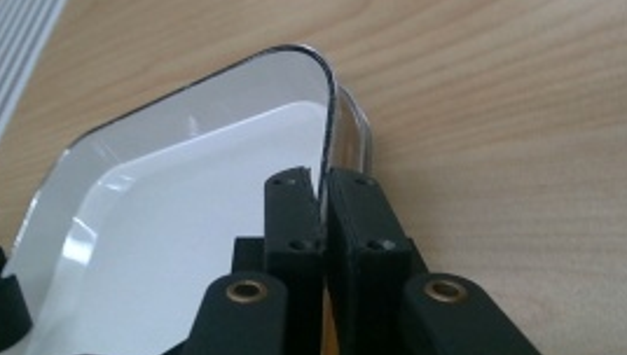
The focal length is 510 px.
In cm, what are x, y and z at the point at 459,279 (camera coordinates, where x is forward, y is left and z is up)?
(7.4, -2.1, -1.5)

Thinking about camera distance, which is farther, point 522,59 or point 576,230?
point 522,59

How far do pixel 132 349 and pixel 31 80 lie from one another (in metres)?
0.261

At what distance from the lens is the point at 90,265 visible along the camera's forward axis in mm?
204

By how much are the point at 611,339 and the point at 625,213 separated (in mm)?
30

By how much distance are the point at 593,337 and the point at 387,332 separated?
62mm

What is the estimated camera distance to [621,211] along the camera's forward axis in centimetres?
12.3

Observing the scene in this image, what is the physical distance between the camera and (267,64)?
0.580 ft

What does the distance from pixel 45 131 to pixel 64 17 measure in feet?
0.421

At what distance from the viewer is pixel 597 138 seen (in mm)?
134

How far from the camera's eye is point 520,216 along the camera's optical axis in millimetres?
134

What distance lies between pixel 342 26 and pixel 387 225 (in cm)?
14.2

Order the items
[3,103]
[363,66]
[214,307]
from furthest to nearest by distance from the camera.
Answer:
1. [3,103]
2. [363,66]
3. [214,307]

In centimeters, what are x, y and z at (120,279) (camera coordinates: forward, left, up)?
(18.9, 7.4, -3.9)

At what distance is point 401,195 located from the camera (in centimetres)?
15.5

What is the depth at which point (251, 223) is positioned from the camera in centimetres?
17.1

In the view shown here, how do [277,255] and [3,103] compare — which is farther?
[3,103]

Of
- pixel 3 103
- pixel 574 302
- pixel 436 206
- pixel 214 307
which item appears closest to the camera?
pixel 214 307

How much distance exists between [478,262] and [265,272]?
0.247ft

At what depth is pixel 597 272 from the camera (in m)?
0.119

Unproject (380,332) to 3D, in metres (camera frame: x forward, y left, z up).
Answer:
(0.077, -0.010, -0.023)

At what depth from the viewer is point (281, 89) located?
18.5cm

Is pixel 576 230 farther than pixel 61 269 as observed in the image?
No
